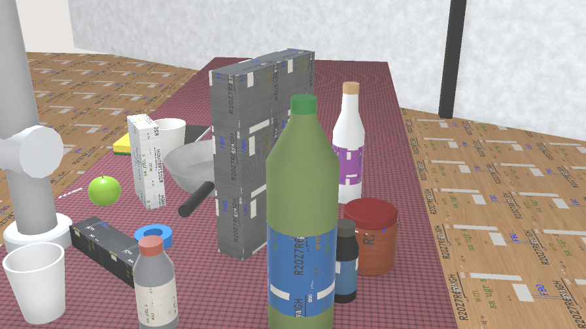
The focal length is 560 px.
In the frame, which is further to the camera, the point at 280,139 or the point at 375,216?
the point at 375,216

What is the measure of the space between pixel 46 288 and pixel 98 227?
7.70 inches

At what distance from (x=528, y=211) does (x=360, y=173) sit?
167.6 centimetres

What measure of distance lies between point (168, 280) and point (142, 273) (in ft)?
0.112

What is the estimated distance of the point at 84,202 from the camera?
1073 millimetres

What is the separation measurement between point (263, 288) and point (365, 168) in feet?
1.654

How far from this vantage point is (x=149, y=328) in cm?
71.5

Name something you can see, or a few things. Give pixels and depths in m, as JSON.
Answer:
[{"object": "box", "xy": [106, 247], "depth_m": 0.848}, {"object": "bottle", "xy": [155, 286], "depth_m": 0.691}]

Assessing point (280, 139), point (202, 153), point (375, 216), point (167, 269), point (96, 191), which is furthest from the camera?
point (202, 153)

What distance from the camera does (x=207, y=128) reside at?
1458mm

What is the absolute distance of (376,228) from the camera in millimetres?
813

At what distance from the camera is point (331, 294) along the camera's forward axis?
2.318 ft

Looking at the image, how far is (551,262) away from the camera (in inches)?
81.76

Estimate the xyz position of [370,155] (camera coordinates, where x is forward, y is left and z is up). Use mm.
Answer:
(1311, -183, 21)

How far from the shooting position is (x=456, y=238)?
2.238m

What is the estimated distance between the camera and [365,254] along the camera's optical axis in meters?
0.827

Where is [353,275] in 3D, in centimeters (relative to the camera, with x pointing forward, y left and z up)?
(77.3, -8.4, -15.5)

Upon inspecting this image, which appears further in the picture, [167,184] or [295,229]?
[167,184]
